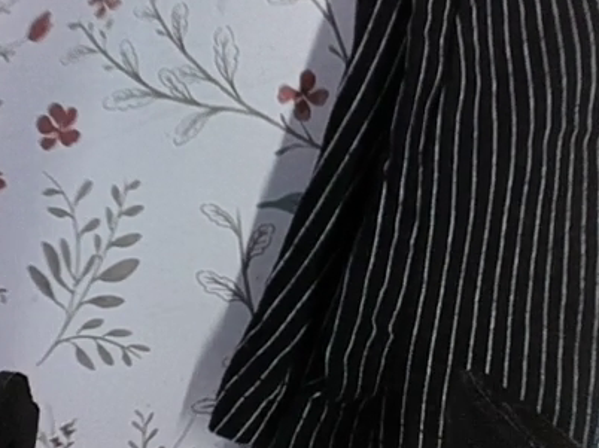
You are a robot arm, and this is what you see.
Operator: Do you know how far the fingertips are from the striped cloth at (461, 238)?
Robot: 64 millimetres.
